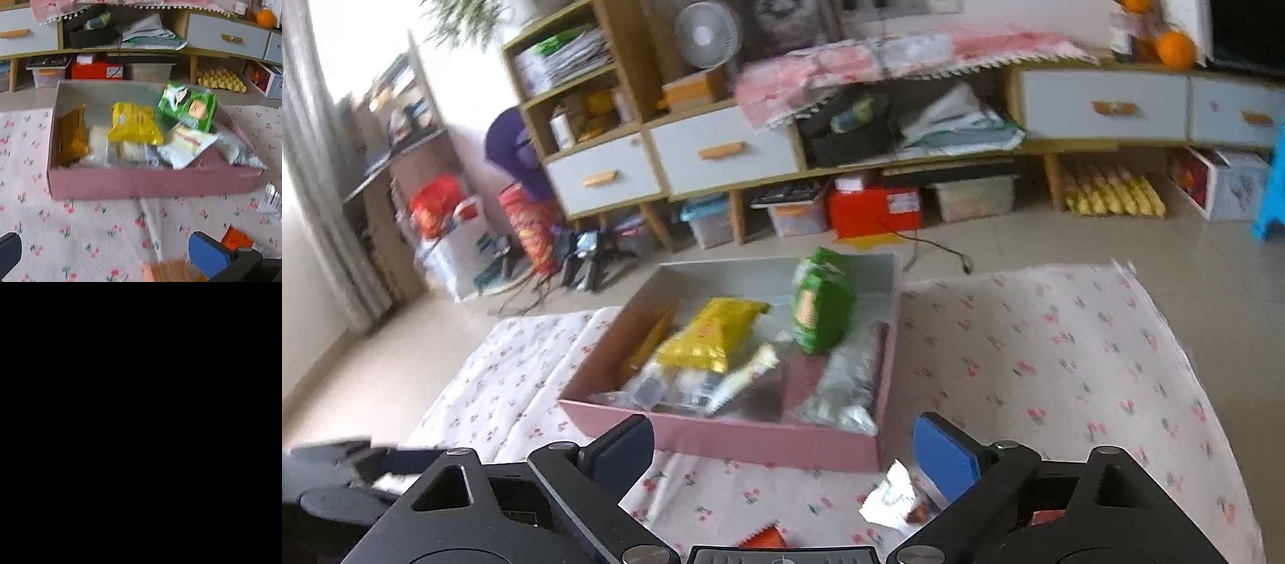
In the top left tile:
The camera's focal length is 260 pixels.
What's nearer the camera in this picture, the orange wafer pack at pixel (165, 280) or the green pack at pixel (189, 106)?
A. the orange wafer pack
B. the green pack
A
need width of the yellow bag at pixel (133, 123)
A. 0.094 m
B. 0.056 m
B
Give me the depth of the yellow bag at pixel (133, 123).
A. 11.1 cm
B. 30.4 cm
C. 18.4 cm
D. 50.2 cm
B
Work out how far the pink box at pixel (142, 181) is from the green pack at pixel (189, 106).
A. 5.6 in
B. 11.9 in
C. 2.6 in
A
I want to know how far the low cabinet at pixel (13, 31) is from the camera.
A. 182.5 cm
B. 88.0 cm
B
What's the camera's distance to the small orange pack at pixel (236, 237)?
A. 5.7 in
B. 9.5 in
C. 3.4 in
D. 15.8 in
B
